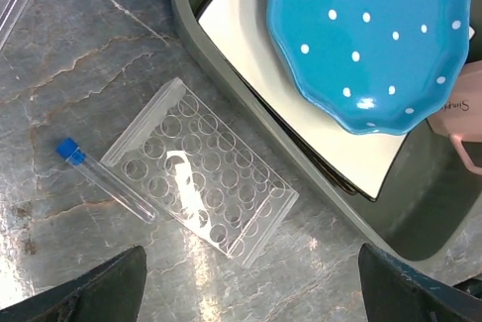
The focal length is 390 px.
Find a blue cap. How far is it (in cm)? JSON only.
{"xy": [68, 149], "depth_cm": 25.7}
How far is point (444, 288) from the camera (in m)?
0.097
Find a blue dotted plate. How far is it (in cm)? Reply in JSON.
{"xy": [370, 37], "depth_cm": 31.3}
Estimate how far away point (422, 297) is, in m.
0.091
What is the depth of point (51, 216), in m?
0.266
